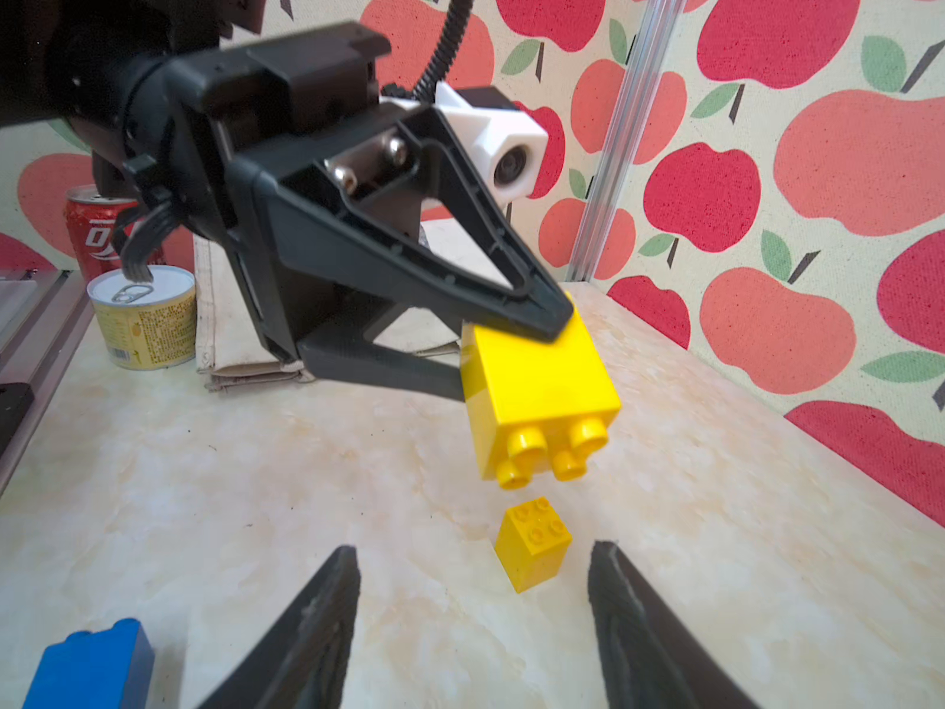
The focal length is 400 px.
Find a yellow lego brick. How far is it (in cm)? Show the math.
Position in the image: (533, 542)
Edge pixels: (514, 507), (550, 577)
Span in pixels = sqrt((550 - 514)^2 + (577 - 507)^2) = 79 px
Physical span ≈ 5.1 cm
Distance from the camera = focal length * physical span / span in pixels = 400 * 5.1 / 79 = 25.8 cm
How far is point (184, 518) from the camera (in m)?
0.25
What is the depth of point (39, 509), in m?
0.24
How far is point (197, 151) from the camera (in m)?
0.10
